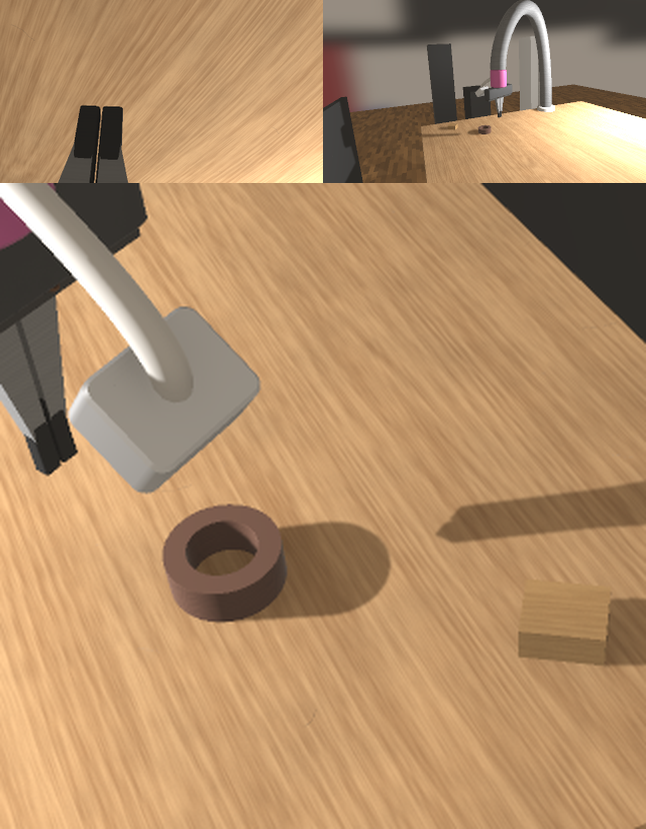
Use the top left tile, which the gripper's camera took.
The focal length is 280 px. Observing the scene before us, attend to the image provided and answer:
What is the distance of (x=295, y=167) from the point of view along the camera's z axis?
1.067 ft

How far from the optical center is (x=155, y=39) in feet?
0.56

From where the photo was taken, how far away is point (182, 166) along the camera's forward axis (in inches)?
11.12

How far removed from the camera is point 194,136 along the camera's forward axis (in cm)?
24.6

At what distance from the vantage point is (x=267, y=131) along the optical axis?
0.26 metres

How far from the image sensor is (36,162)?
0.867 ft

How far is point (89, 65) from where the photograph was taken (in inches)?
7.07
